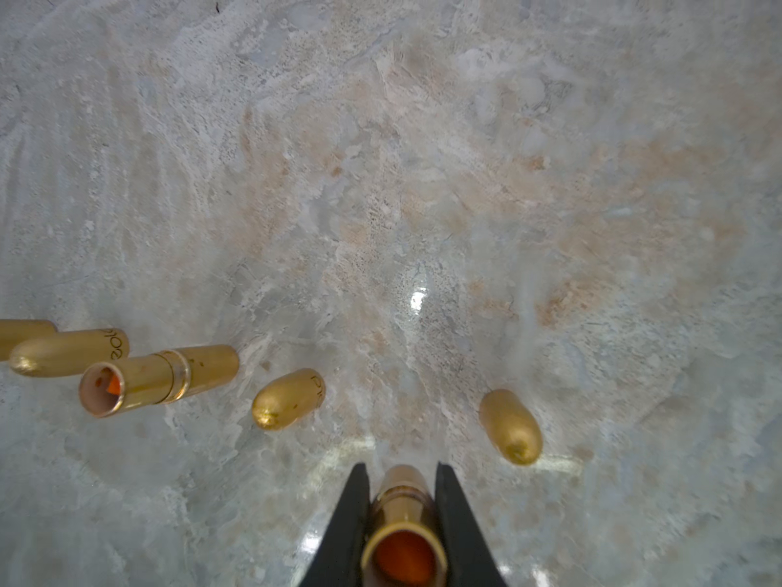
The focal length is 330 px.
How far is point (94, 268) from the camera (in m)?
0.174
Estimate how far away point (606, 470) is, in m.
0.144
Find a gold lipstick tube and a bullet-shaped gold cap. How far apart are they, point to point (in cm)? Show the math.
Gold lipstick tube: pixel (119, 386), depth ~ 10.5 cm
Bullet-shaped gold cap: pixel (520, 435), depth ~ 11.3 cm
Difference across the image ~ 13.2 cm
Depth difference = 11.3 - 10.5 = 0.8 cm
Distance = sqrt(difference across the image**2 + depth difference**2) = sqrt(13.2**2 + 0.8**2) = 13.2 cm
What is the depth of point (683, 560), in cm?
13.8
